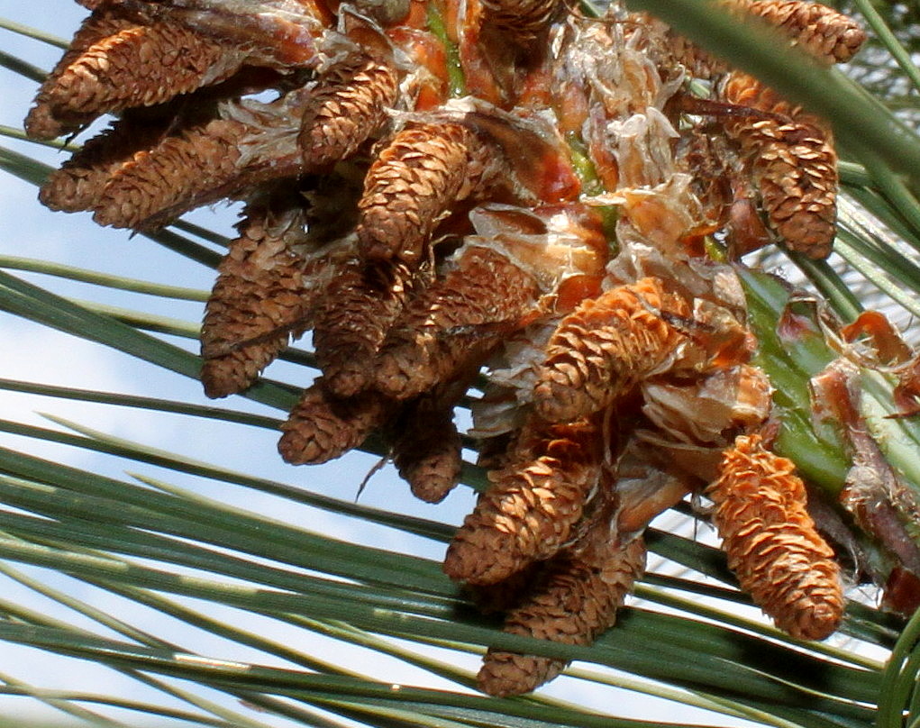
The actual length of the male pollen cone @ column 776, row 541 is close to 0.020 m.
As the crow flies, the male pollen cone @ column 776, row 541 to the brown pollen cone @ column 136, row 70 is 0.075 m.
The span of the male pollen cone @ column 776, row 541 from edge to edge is 0.008 m.
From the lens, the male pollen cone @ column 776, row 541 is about 0.155 m away.
